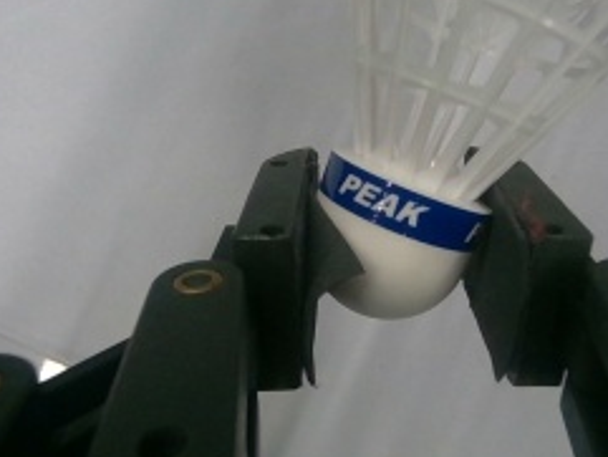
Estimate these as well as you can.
Please report the distance between the lens and the white plastic shuttlecock at column 420, row 218. Round it. If something is missing from the image, reply n/a.
Answer: Approximately 0.09 meters.
How far into the scene is point column 513, row 195, counting from the camera? Round it.
Answer: 0.09 meters.
distance camera point column 64, row 142
Round it.
Answer: It's roughly 0.17 meters from the lens.
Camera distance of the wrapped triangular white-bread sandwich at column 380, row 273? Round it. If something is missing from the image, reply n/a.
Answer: n/a
